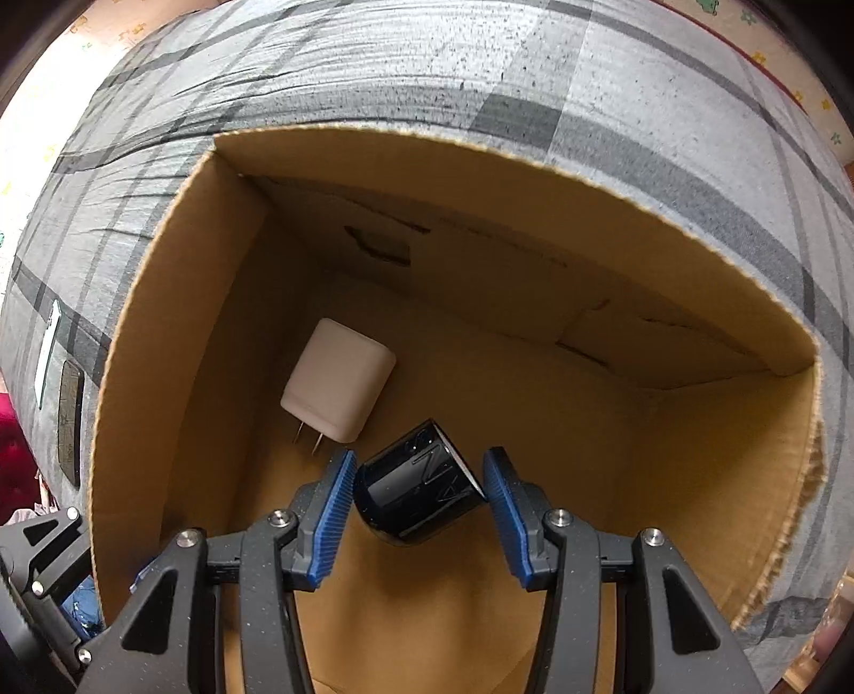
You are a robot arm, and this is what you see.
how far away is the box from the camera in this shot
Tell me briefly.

9.2cm from the camera.

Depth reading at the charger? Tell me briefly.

14.9cm or so.

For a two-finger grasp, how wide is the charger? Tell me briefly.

Best guess: 4.3cm.

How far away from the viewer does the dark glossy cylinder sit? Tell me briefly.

10.1cm.

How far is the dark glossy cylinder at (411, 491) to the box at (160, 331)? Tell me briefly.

Around 10.7cm.

